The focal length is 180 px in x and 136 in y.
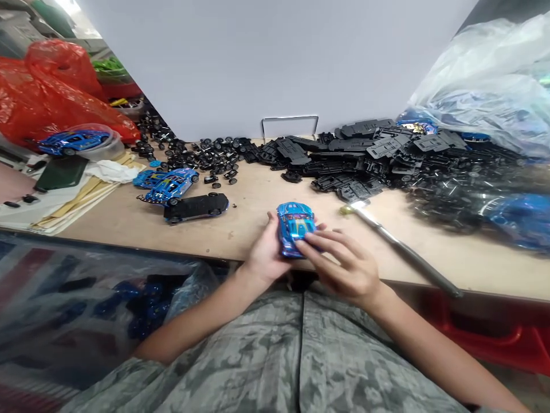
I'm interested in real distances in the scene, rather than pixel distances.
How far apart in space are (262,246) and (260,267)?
0.126ft

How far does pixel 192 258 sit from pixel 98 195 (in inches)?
14.29

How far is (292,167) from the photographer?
43.7cm

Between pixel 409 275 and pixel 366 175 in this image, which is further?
pixel 366 175

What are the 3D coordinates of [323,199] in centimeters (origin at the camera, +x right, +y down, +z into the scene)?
(10.9, -2.1, 40.1)

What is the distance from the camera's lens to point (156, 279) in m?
0.975

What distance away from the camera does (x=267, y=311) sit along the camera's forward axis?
0.277 metres

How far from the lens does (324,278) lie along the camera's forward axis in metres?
0.224

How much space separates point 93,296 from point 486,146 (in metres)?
1.857

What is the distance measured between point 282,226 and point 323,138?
15.93 inches

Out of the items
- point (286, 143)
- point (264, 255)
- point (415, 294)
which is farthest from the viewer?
point (415, 294)

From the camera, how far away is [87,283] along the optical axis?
1025 mm

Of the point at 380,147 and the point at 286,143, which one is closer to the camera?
the point at 380,147

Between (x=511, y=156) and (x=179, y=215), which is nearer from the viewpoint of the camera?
(x=179, y=215)

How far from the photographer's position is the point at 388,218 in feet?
1.232

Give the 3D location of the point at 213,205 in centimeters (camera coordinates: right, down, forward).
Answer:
(-12.5, -0.3, 36.3)

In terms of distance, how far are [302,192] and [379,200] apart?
172 mm

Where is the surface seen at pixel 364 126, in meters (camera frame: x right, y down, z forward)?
(0.234, -0.278, 0.459)

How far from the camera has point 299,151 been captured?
0.453 meters

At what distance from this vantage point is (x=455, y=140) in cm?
45.1

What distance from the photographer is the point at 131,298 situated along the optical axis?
962 mm

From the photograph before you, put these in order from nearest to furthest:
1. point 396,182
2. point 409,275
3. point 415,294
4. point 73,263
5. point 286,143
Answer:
point 409,275 < point 396,182 < point 286,143 < point 415,294 < point 73,263

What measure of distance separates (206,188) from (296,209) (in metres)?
0.247
